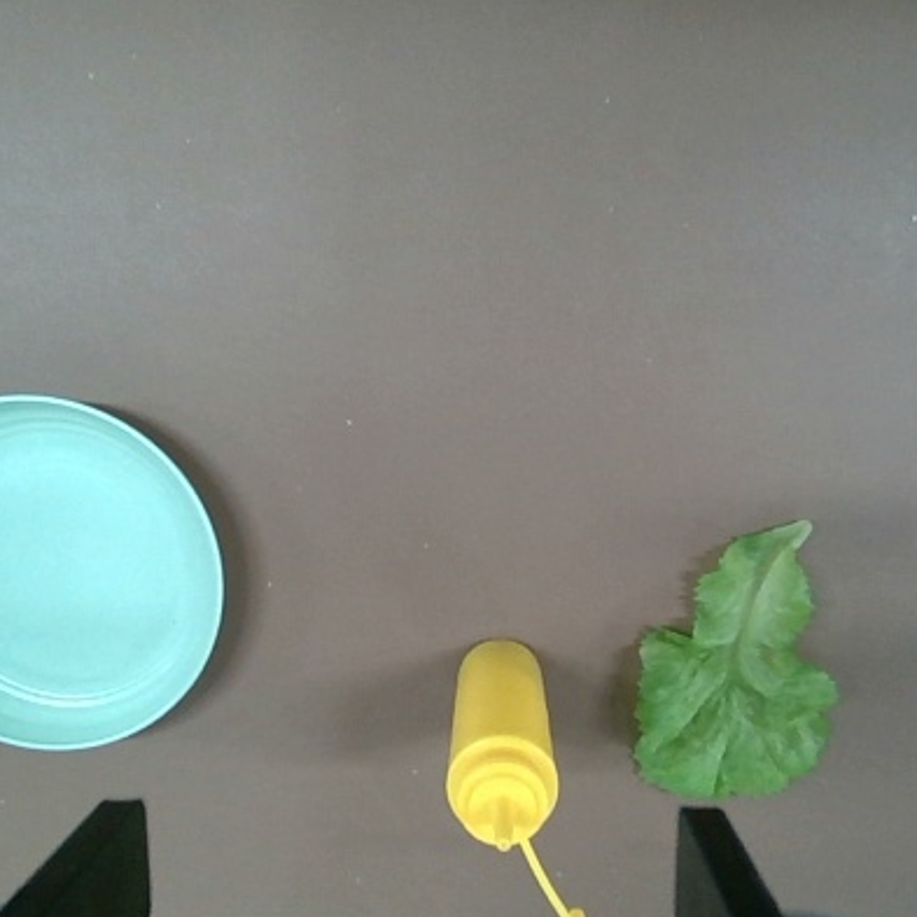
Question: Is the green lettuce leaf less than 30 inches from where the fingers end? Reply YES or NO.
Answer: YES

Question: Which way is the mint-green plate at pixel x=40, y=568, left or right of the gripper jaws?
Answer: Left

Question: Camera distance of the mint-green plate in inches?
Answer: Approximately 19.9 inches

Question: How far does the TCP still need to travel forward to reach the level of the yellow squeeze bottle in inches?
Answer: Approximately 8.4 inches

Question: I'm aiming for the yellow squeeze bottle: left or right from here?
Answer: Right

